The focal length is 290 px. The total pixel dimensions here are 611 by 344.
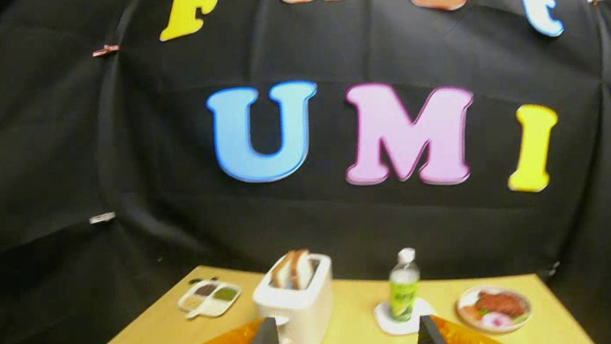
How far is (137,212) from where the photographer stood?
96.7 centimetres

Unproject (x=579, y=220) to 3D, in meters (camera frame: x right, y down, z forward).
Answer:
(0.899, 0.151, 0.623)

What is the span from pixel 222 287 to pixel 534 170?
1.025 meters

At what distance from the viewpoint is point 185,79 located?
2.773 feet

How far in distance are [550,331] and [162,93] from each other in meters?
1.360

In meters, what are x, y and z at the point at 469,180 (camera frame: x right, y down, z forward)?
(0.448, 0.016, 0.706)

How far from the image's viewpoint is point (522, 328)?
0.424m

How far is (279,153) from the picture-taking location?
80.8 cm

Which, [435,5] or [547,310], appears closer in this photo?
[547,310]

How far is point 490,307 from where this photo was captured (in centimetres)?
51.0

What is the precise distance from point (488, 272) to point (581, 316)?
0.433m

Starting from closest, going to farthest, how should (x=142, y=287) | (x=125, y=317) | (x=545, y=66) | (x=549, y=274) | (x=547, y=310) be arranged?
(x=547, y=310) < (x=545, y=66) < (x=549, y=274) < (x=125, y=317) < (x=142, y=287)

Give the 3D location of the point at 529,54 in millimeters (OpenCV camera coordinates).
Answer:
(631, -441, 601)

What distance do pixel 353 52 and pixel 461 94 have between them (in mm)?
320

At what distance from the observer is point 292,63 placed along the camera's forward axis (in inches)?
30.07

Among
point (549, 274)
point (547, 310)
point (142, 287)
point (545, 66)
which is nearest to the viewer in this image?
point (547, 310)

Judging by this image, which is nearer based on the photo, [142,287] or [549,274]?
[549,274]

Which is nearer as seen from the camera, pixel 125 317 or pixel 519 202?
pixel 519 202

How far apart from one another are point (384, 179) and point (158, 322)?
30.64 inches

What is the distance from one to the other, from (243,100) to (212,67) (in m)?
0.177

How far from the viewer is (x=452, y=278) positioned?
2.479ft

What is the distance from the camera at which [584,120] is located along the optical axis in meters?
0.579

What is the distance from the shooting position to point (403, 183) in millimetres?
749
